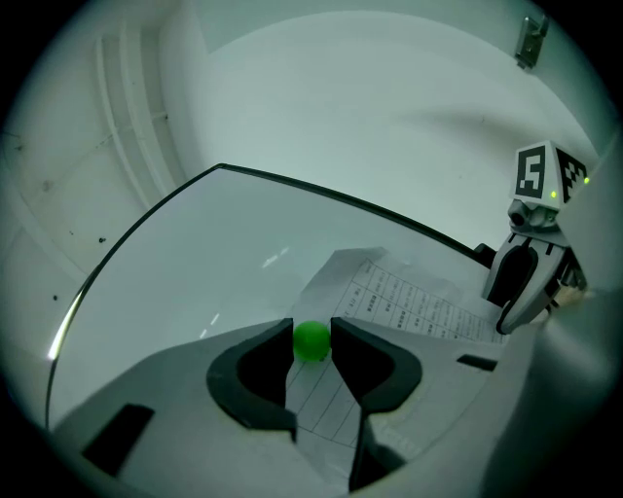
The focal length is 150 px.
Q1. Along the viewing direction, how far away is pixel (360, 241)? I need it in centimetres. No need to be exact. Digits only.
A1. 17

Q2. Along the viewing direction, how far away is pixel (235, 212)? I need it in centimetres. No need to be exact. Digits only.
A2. 20

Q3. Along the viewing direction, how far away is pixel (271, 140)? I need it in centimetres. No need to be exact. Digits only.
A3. 71

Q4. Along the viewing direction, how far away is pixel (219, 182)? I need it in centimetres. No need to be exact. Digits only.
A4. 26

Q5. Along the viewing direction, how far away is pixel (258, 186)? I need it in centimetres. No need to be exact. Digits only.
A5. 24

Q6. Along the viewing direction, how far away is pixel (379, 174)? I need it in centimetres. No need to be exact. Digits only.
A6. 59

